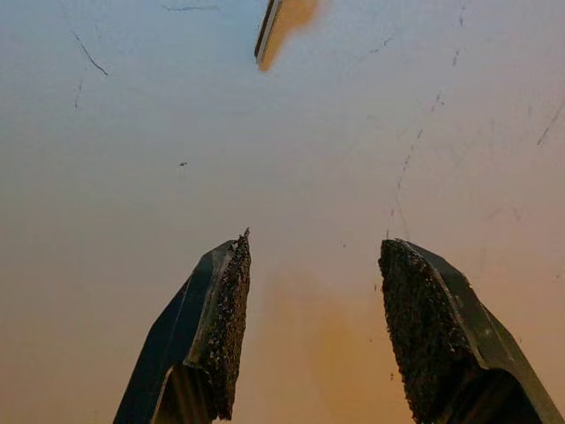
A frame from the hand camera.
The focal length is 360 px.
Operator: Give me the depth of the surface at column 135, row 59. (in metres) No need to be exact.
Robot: That's 0.16 m.
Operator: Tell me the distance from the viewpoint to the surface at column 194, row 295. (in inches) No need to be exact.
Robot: About 3 in.
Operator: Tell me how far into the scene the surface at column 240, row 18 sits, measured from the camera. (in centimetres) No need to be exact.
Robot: About 16 cm from the camera.
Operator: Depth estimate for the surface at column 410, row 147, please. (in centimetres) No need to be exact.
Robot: Around 16 cm.
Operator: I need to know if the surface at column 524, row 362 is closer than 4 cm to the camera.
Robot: No
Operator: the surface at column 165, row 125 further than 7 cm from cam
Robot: Yes
